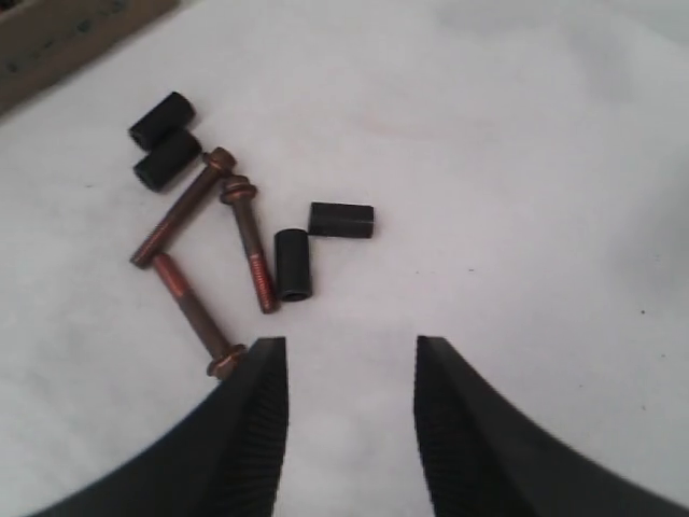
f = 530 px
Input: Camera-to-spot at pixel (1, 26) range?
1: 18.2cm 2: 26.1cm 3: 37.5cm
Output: 2
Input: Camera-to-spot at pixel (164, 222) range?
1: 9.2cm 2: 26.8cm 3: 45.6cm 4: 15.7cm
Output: 2
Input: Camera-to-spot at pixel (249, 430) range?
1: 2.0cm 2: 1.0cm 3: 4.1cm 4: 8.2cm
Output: 4
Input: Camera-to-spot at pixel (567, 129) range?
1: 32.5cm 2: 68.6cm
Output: 1
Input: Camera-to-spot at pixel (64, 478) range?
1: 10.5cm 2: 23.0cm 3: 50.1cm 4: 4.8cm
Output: 2
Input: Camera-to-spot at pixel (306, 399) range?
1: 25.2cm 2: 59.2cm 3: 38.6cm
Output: 1
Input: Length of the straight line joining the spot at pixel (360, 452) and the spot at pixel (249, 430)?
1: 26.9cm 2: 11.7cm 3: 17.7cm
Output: 3
